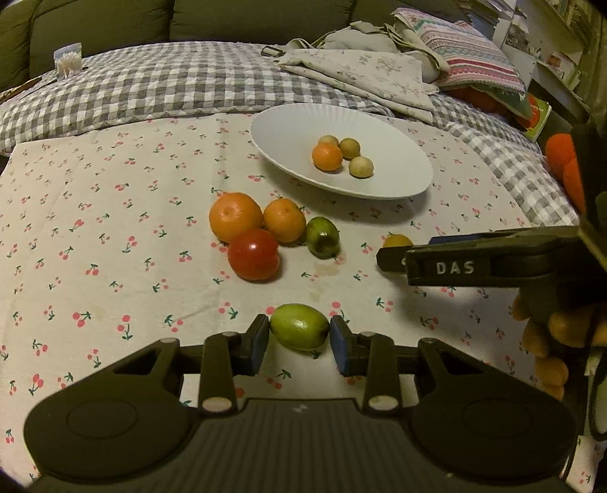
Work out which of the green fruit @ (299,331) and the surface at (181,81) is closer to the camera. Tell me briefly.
The green fruit @ (299,331) is in front.

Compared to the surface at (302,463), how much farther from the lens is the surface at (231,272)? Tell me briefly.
Close to 16.6 centimeters.

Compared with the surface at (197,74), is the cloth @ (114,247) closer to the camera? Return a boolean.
True

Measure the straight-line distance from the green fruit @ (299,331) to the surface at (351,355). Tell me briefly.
Close to 4.9 centimeters.

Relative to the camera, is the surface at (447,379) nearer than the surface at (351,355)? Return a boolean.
True

